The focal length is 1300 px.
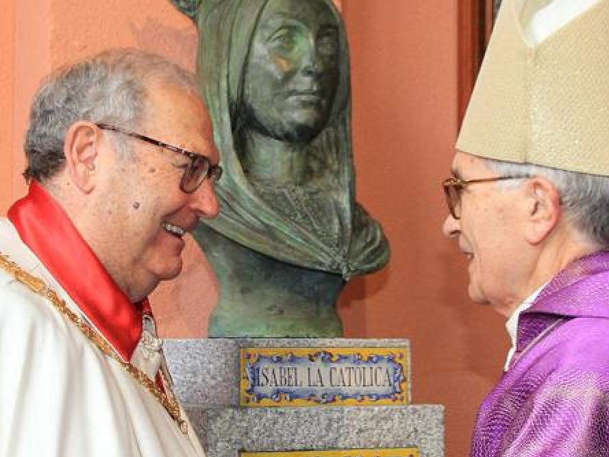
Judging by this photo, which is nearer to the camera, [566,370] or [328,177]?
[566,370]

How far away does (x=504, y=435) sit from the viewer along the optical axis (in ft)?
5.94

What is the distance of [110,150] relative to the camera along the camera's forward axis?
214cm

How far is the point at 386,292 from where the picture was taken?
3976mm

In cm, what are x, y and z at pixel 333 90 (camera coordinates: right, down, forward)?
(7, -32, 303)

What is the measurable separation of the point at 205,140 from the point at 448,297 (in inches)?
79.9

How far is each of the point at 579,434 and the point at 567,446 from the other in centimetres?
2

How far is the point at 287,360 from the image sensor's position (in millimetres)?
2819

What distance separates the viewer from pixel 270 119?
117 inches

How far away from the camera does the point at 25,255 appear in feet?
6.76

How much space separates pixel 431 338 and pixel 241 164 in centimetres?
131

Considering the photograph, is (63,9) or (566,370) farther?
(63,9)

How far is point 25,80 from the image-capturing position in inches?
134

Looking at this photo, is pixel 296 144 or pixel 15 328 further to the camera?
pixel 296 144

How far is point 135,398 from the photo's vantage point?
2014mm

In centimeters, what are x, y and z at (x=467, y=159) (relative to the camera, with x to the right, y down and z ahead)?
(25, -11, 201)

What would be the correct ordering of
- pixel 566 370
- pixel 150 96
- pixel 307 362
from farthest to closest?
pixel 307 362
pixel 150 96
pixel 566 370

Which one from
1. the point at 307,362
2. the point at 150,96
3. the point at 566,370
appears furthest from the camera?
the point at 307,362

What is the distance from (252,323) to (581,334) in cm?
122

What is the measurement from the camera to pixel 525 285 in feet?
6.48

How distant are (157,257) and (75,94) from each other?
0.30 metres

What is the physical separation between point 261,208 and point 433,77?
135 centimetres

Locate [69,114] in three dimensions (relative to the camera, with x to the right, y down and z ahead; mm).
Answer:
(-386, -187, 2153)
